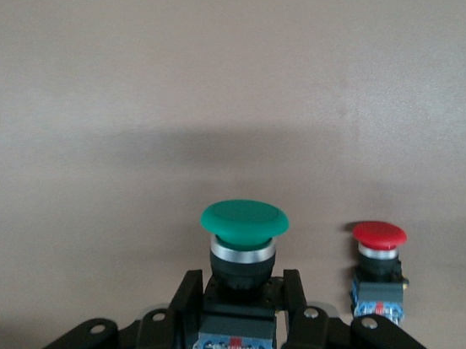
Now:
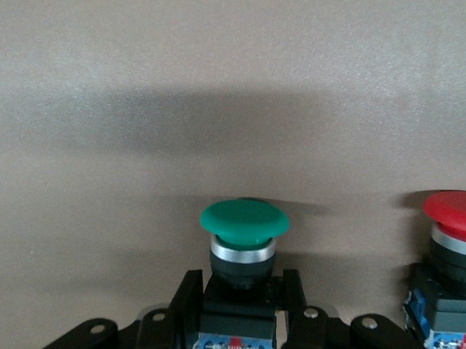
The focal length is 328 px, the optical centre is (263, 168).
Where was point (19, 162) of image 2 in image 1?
[113, 205]
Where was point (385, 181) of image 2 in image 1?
[333, 215]
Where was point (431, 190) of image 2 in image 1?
[360, 220]
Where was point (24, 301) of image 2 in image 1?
[108, 294]
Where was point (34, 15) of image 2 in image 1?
[129, 121]
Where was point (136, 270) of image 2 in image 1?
[183, 272]
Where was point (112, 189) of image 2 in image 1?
[170, 221]
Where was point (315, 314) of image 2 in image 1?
on the gripper
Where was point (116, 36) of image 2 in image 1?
[177, 133]
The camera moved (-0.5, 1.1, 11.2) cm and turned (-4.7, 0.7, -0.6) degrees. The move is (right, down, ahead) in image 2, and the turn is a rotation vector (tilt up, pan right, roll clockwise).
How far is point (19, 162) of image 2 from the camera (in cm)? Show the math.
Same point in image 1: (113, 205)
Lens distortion: small
Without the rotation = (113, 205) rotated by (4.7, -0.7, 0.6) degrees = (109, 176)
Parallax in x = 109 - 19 = 90 px
Pixels from centre = 109 - 263 = -154 px
Depth = (focal length · move right - pixels from centre · move ahead) / parallax = (328 · (-0.5) - (-154) · 11.2) / 90 = (-164 - (-1724.8)) / 90 = 1560.8 / 90 = 17.3 cm
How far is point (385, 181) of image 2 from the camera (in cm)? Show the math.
Same point in image 1: (333, 215)
Lens distortion: small
Without the rotation = (333, 215) rotated by (4.7, -0.7, 0.6) degrees = (328, 188)
Parallax in x = 328 - 385 = -57 px
Pixels from centre = 328 - 263 = 65 px
Depth = (focal length · move right - pixels from centre · move ahead) / parallax = (328 · (-0.5) - 65 · 11.2) / (-57) = (-164 - 728) / (-57) = -892 / (-57) = 15.6 cm
